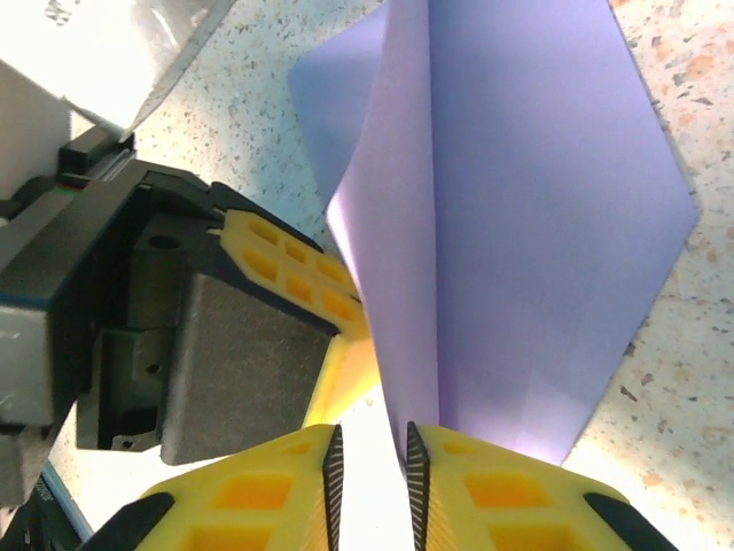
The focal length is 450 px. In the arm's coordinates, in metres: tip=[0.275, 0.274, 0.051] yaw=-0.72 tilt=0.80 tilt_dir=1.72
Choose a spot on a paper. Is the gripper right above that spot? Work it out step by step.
Paper: at (510, 211)
Going straight down, the gripper lands at: (471, 404)
Offset right in the picture: about 0.013 m
Offset up in the picture: about 0.053 m
Picture right, in the arm's axes = (cos(yaw), sin(yaw)) = (cos(-0.72), sin(-0.72)) = (0.752, -0.659)
Picture up, in the arm's axes = (-sin(yaw), cos(yaw)) = (0.659, 0.752)
Move = offset right * picture right + offset up * picture up = 0.013 * (0.752, -0.659) + 0.053 * (0.659, 0.752) = (0.045, 0.031) m
Target = tip + move = (0.275, 0.274) + (0.045, 0.031) = (0.320, 0.305) m
Length of the move = sqrt(0.045^2 + 0.031^2) = 0.055 m
Lined up (within 0.02 m)? 0.055 >= 0.02, so no
